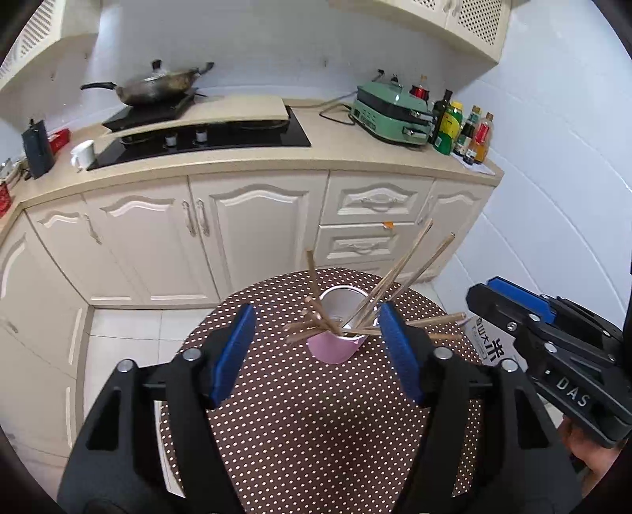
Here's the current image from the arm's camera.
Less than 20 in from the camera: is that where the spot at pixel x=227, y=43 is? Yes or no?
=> no
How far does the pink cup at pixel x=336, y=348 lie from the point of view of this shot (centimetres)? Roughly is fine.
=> It's roughly 30 cm from the lens.
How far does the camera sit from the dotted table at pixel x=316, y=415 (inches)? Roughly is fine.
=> 11 in or so.
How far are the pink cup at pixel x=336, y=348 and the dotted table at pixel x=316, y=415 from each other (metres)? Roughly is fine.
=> Close to 0.11 m.
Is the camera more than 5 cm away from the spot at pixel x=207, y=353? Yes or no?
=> yes
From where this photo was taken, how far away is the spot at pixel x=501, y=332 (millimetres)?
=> The spot at pixel x=501, y=332 sits about 722 mm away.
